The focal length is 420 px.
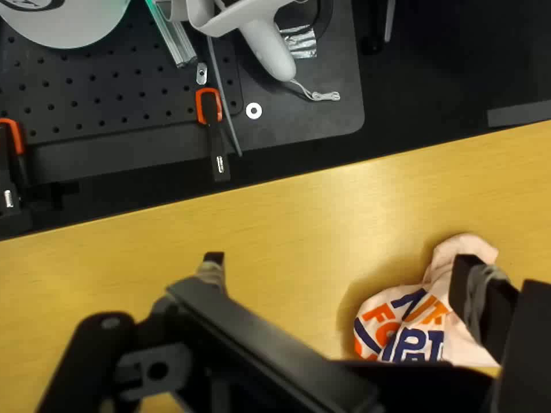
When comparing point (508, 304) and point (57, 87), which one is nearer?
point (508, 304)

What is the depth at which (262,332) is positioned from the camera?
0.311 ft

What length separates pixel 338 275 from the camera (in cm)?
53.0

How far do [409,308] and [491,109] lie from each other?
0.68 metres

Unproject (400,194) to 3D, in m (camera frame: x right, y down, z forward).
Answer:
(0.152, -0.014, 0.522)

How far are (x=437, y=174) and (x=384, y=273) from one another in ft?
0.46

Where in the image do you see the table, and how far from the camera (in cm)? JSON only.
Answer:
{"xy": [293, 241], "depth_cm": 51.4}

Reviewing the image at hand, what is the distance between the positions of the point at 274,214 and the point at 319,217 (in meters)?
0.06

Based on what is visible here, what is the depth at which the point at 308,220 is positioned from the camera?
513 mm

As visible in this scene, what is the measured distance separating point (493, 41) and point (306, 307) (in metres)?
0.80

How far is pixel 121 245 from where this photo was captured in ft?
1.60

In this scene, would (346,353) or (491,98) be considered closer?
(346,353)

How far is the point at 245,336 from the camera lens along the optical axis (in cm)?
9.2

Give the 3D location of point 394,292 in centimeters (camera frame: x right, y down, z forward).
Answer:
(14.3, 10.4, 51.5)

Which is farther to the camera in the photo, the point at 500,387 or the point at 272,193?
the point at 272,193

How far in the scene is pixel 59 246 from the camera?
47.9cm

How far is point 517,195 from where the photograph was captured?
1.779 ft

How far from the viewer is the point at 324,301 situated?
53.2 centimetres

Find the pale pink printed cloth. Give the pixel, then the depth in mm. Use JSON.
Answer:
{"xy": [396, 330], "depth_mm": 504}
